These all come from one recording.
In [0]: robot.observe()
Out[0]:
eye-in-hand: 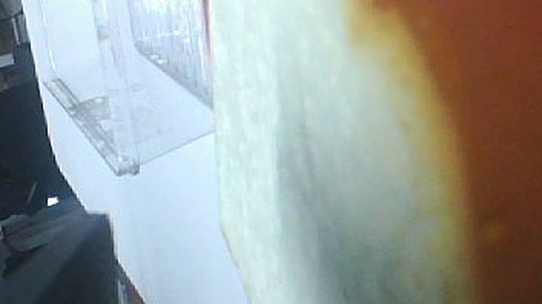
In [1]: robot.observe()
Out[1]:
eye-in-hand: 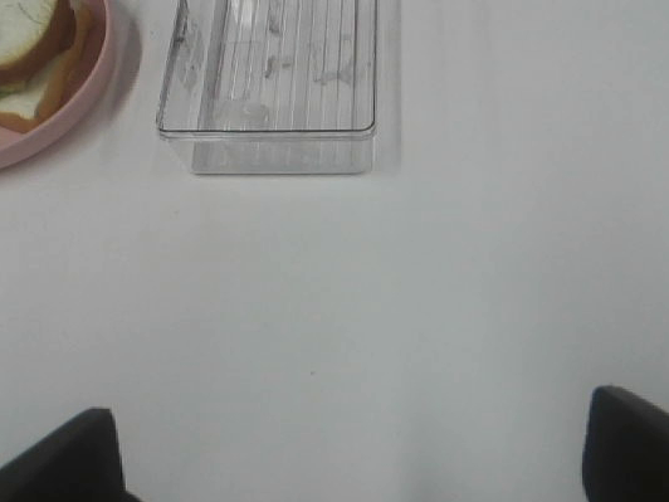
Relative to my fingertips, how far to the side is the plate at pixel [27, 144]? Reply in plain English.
Best guess: 7.7 inches to the left.
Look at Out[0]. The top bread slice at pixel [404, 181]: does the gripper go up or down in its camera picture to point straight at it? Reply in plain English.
Looks like up.
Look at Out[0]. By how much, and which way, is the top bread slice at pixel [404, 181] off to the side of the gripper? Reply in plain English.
Close to 0.4 inches to the right.
